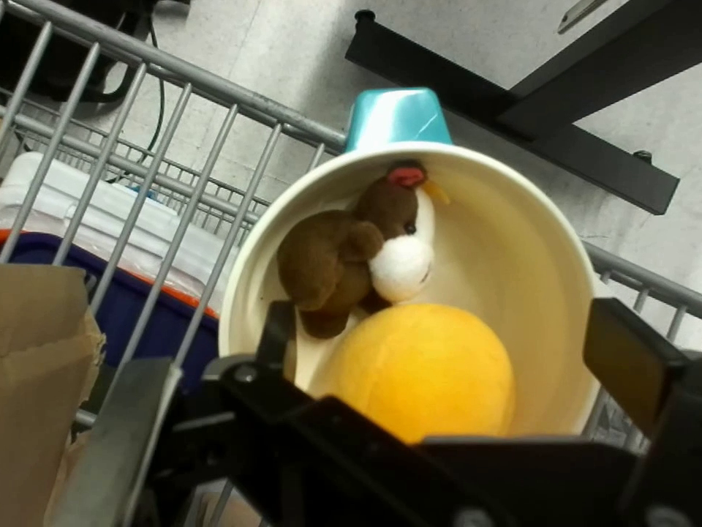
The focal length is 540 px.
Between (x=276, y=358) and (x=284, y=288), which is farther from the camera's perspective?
(x=284, y=288)

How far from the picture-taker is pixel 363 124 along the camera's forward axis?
0.568 ft

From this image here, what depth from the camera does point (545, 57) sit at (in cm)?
97.9

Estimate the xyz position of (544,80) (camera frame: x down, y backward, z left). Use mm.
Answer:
(-240, -709, -254)

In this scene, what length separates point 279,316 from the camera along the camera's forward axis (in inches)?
5.73

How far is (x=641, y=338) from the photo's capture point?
0.443 ft

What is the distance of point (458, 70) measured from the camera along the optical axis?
879 mm

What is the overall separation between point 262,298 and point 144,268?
0.461 metres

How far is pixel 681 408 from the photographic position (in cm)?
9.8

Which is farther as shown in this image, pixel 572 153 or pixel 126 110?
pixel 572 153

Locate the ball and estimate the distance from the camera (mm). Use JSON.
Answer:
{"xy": [425, 372], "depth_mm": 170}

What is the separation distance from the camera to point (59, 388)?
0.642ft

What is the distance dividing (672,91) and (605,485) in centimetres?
115.4

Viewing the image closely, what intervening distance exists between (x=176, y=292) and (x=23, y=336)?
0.432 meters

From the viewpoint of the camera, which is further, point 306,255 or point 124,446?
point 306,255

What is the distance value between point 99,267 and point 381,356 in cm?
47.3

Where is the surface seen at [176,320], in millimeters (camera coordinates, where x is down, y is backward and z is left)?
(62, -585, 191)

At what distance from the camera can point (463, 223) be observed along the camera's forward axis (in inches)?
7.86
